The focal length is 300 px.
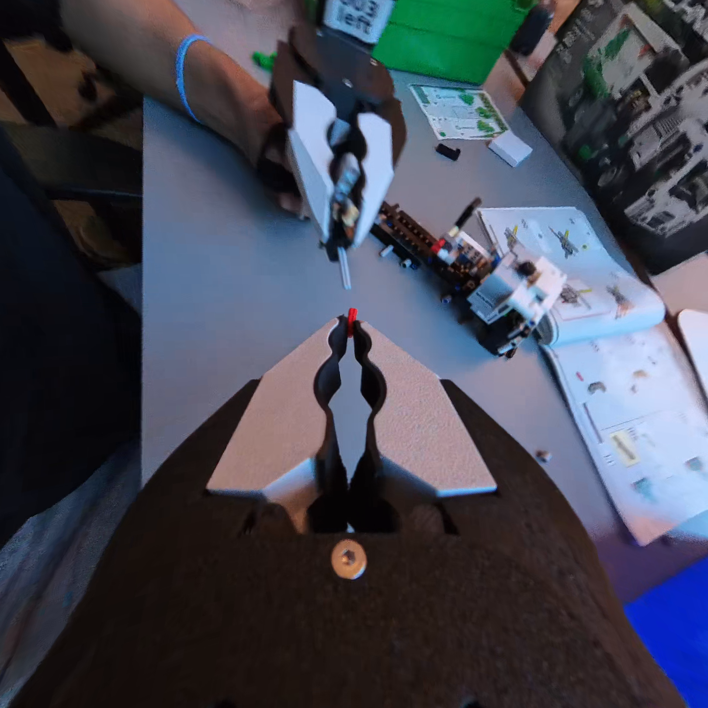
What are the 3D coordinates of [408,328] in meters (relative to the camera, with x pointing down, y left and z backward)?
(-0.025, -0.053, -0.288)

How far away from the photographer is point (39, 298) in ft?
0.76

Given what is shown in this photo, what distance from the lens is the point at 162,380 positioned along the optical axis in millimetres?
221

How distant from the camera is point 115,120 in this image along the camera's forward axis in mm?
1141

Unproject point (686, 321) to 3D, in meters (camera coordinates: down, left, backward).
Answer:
(-0.042, -0.430, -0.384)

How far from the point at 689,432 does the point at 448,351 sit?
0.28 metres

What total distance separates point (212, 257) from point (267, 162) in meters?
0.10

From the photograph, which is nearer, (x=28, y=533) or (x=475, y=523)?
(x=475, y=523)

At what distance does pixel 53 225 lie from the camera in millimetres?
264

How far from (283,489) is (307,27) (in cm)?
27.5

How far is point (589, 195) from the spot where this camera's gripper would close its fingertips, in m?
0.51

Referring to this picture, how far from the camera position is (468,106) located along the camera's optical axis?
17.93 inches

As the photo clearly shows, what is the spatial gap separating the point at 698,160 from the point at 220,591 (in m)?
0.57

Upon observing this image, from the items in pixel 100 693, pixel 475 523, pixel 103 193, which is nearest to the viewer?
pixel 100 693

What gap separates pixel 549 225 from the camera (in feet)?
1.29

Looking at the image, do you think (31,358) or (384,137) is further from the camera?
(31,358)

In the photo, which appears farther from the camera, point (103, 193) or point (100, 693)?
point (103, 193)

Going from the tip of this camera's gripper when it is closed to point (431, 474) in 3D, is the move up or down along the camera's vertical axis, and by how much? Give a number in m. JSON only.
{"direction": "down", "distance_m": 0.042}

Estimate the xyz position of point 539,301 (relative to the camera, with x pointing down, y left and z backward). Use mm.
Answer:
(-45, -158, -252)

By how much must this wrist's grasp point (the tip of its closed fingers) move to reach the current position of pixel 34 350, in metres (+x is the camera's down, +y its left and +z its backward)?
(0.012, 0.242, -0.073)

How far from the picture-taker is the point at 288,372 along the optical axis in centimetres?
9.9

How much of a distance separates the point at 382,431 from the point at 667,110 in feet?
1.80

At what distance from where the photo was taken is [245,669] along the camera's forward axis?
3.9 cm

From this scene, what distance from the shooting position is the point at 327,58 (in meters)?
0.19

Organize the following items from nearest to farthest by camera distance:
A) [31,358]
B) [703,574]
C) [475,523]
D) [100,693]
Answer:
[100,693]
[475,523]
[31,358]
[703,574]

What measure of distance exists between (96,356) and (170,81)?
0.27 metres

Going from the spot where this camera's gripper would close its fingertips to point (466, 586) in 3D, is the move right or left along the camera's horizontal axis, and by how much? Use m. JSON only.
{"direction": "right", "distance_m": 0.018}
